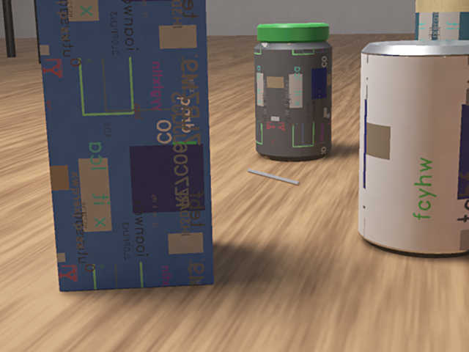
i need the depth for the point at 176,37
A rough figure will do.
About 321 mm.
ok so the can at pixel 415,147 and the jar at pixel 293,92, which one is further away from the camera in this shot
The jar is the more distant one.
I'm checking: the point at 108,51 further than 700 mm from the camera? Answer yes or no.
No
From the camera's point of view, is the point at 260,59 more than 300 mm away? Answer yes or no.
Yes
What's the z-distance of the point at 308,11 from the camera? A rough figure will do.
3798 mm or so.
